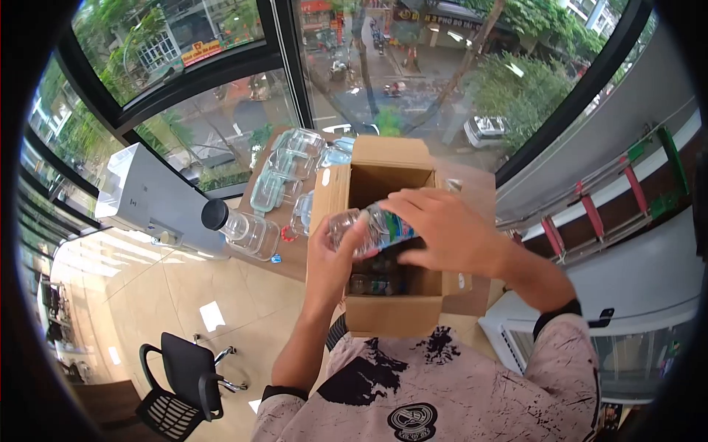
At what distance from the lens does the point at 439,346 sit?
371 mm

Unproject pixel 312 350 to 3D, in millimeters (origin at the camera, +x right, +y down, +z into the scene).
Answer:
(-80, 223, 288)

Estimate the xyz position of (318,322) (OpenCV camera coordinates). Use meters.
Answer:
(-0.062, 0.158, 0.271)

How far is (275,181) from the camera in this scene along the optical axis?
0.766 meters

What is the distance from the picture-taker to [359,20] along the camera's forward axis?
10.911 ft

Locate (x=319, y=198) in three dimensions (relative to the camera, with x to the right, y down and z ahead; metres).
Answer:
(-0.086, -0.011, 0.422)

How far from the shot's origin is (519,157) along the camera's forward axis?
96.8 cm

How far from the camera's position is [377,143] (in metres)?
0.453

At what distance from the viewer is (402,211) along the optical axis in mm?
255

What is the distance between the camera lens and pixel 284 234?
726mm

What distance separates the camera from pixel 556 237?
885 mm

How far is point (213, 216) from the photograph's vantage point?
0.471 meters

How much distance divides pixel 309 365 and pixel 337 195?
1.013ft
